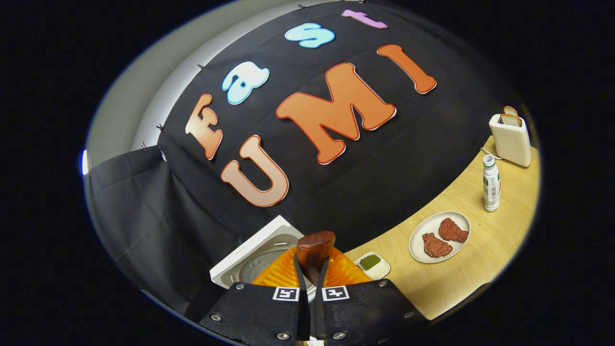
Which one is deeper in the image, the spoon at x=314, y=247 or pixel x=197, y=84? pixel x=197, y=84
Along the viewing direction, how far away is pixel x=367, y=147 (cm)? 53.5 cm
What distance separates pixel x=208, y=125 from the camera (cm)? 63.0 cm
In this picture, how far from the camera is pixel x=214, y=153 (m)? 0.673 m
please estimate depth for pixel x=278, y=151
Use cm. 60.6 cm
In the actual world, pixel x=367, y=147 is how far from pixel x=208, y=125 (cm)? 75.8 cm
